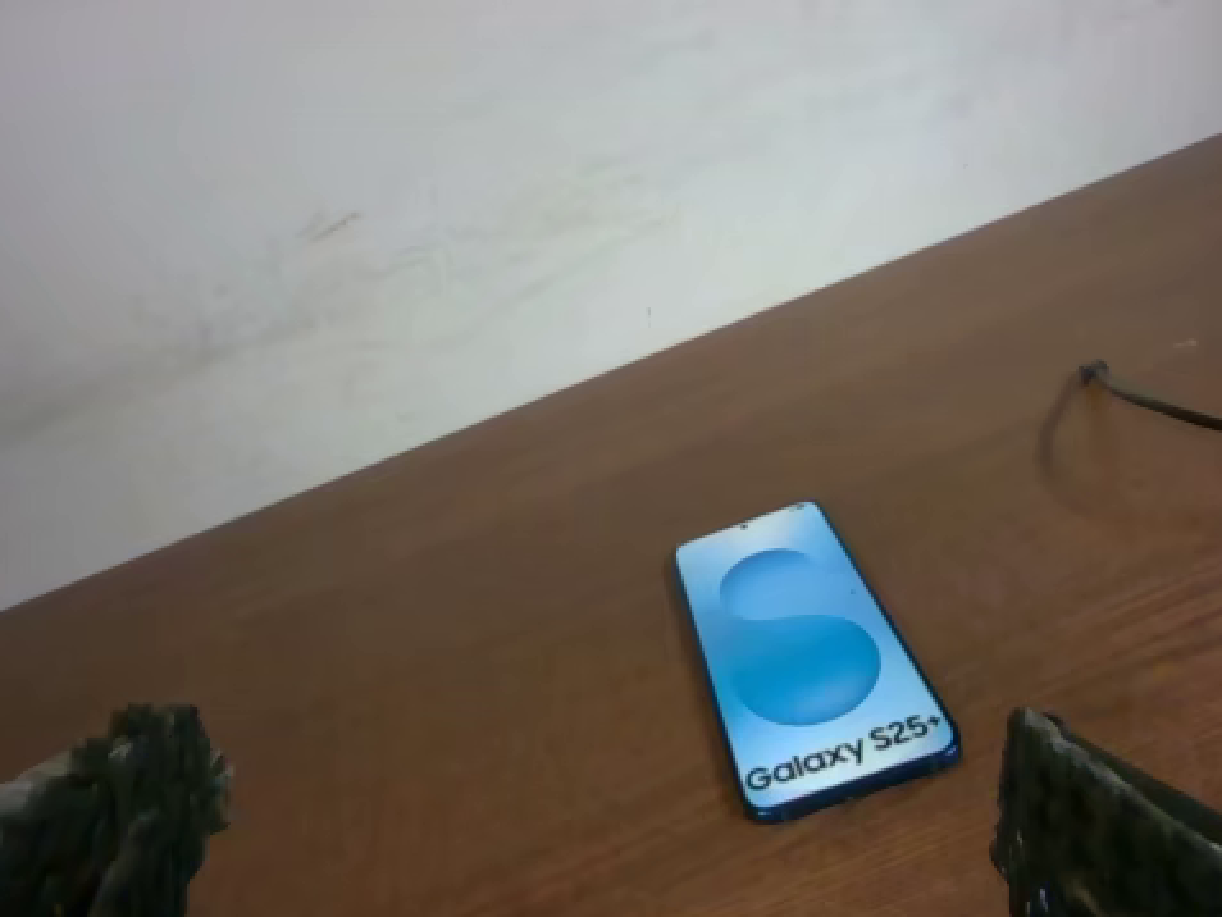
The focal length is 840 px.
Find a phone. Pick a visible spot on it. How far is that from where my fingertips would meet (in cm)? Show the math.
Where the fingertips would meet: at (613, 757), depth ≈ 9.5 cm
Phone: at (839, 728), depth ≈ 29.1 cm
Forward = object depth - fingertip depth = 29.1 - 9.5 = 19.6 cm
Right of the fingertips ≈ 7.7 cm
Down from the fingertips ≈ 5.9 cm
Distance = √(forward² + right² + down²) = √(19.6² + 7.7² + 5.9²) = 21.9 cm
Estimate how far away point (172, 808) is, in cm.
8.7
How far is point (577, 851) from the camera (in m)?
0.29
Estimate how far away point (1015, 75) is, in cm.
60.4
